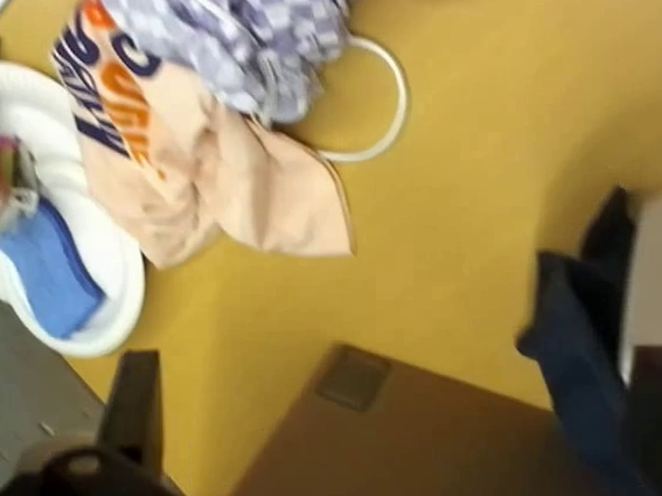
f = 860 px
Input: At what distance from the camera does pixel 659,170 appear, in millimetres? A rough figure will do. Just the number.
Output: 577
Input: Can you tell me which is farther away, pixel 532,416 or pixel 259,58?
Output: pixel 532,416
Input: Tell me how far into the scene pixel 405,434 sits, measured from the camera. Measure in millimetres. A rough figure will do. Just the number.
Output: 604
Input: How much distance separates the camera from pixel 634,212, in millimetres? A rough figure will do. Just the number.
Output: 589
